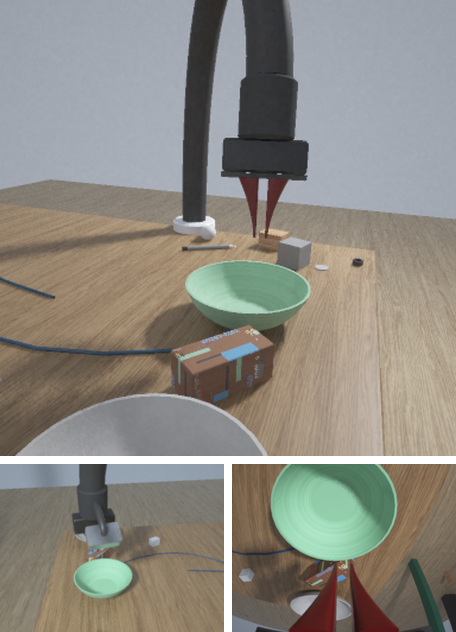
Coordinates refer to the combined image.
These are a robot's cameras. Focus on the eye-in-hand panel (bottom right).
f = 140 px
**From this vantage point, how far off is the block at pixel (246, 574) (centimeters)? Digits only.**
27.8

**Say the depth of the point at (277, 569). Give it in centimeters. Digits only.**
29.3

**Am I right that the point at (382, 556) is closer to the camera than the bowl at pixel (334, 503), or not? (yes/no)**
No.

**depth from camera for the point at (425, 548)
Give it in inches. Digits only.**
54.2

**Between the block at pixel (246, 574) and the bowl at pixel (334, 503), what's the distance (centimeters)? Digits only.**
26.8

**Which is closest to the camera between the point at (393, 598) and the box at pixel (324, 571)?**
box at pixel (324, 571)

